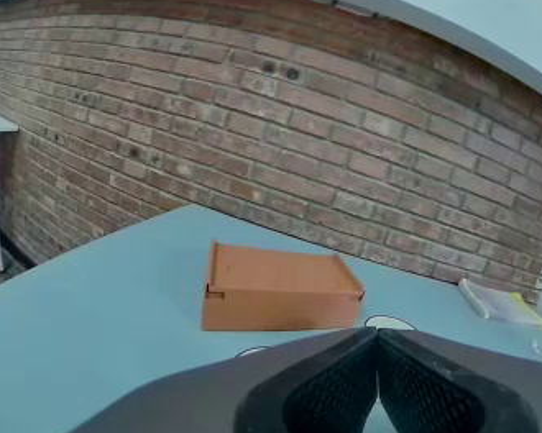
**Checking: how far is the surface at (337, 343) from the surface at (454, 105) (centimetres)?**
70.0

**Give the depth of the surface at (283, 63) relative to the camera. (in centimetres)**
62.4

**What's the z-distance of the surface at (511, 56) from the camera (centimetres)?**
32.5

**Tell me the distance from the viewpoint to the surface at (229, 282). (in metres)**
0.337

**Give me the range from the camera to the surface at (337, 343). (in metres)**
0.092

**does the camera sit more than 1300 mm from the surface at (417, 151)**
No.

